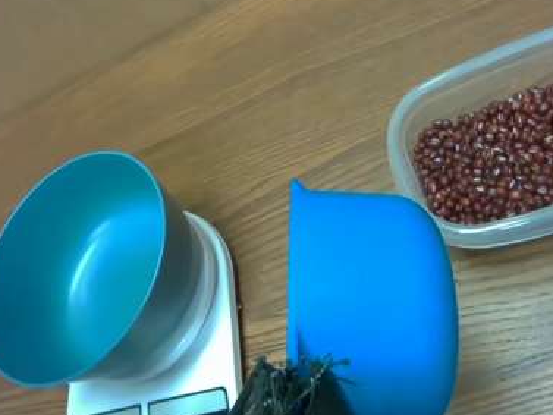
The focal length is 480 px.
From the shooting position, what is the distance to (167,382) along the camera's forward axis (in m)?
0.351

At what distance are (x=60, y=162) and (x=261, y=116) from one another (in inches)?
10.22

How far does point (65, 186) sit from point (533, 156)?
33.7cm

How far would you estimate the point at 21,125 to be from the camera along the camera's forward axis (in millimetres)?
630

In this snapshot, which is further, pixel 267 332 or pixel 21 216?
pixel 21 216

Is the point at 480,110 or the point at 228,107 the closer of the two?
the point at 480,110

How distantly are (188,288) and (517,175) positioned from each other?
22.5 cm

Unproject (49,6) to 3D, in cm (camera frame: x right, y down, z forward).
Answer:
(-24.5, -21.8, 53.2)

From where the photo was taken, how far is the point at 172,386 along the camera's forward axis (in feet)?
1.145

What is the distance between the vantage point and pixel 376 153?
38.0 cm

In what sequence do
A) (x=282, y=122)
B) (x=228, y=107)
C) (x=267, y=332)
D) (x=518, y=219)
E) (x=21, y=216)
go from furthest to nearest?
1. (x=228, y=107)
2. (x=282, y=122)
3. (x=21, y=216)
4. (x=267, y=332)
5. (x=518, y=219)

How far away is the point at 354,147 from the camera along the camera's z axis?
391mm

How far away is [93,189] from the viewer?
1.283ft

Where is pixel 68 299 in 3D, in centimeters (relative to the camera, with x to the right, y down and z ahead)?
(-17.0, 7.6, 39.8)

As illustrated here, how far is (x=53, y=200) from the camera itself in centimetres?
38.8

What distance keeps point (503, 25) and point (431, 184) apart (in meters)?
0.175

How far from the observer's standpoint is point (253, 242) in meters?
0.396

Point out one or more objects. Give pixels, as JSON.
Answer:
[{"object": "blue scoop", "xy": [376, 321]}]
